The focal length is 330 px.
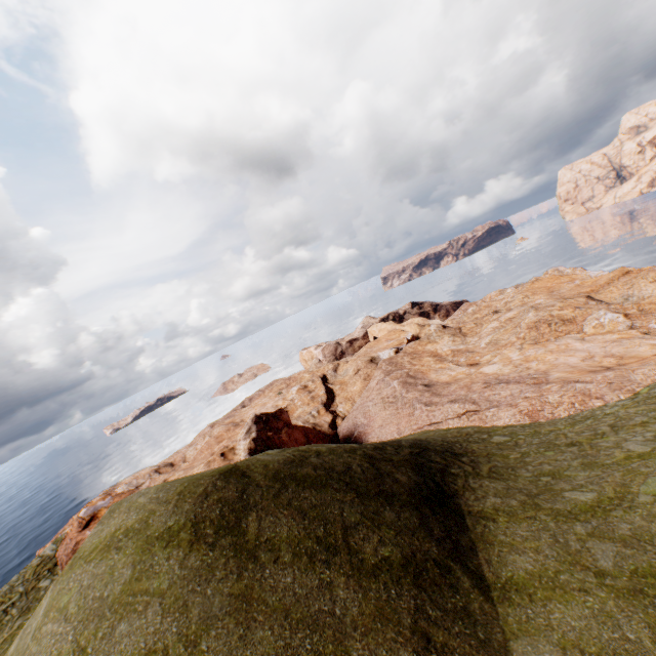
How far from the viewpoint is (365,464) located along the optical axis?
14.3 m

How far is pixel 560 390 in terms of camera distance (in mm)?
23141

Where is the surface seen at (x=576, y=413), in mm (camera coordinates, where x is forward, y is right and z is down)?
(21266, 16115, 5549)

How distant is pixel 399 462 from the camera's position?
49.3ft

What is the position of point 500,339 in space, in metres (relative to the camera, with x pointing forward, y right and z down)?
(40.97, 21.57, 1.47)

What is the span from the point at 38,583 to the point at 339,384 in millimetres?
41563

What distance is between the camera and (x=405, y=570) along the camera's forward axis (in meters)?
9.18

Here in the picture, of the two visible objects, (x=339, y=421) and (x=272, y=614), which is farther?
(x=339, y=421)

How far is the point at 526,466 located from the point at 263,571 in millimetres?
12999

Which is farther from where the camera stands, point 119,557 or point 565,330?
point 565,330

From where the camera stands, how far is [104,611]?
8.62 meters

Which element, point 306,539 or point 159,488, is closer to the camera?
point 306,539

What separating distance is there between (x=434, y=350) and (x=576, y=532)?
39230 millimetres

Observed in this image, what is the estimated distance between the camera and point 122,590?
29.2 feet

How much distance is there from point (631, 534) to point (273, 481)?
37.4ft

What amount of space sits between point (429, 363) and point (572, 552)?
3433 cm

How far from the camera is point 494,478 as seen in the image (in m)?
14.4

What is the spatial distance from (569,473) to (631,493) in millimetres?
2674

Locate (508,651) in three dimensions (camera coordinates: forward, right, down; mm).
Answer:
(7387, 4074, 7283)

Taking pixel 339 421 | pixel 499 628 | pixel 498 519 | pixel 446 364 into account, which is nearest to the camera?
pixel 499 628

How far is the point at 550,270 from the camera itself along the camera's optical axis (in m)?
70.9

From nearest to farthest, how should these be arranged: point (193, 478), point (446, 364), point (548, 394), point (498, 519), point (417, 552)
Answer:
point (417, 552)
point (498, 519)
point (193, 478)
point (548, 394)
point (446, 364)

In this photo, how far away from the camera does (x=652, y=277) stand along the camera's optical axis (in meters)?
34.8
